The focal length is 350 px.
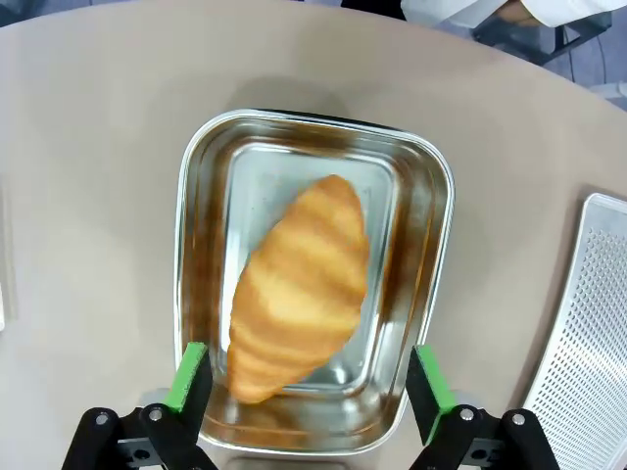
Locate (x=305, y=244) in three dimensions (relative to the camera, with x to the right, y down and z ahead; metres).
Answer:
(-0.005, 0.001, 0.169)

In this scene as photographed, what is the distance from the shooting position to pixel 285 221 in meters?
0.18

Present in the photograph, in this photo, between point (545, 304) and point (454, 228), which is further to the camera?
point (545, 304)

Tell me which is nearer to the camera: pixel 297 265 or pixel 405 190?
pixel 297 265

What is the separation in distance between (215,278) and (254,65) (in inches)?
5.08

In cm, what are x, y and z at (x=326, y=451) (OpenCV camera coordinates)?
(0.7, 12.7, 18.9)

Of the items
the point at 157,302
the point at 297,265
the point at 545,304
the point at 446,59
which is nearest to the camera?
the point at 297,265

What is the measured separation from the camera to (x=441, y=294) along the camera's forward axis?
0.23 meters

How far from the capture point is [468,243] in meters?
0.22

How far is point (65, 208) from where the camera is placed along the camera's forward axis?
19.7cm

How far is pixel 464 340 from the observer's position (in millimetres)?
242

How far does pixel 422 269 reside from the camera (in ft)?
0.59

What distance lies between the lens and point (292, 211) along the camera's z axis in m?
0.18

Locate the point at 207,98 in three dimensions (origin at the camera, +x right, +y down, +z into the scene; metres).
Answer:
(-0.062, -0.083, 0.188)

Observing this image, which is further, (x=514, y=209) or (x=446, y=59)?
(x=514, y=209)

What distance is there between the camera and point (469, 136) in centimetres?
20.4

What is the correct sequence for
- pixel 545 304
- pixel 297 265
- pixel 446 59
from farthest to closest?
pixel 545 304 → pixel 446 59 → pixel 297 265

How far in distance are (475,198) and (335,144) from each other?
10.0 centimetres

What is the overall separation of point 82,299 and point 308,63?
218 mm

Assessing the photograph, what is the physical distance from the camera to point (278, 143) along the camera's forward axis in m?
0.20

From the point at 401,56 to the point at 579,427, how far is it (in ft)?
1.42

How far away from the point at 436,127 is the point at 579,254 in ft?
0.53

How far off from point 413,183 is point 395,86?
0.06 metres
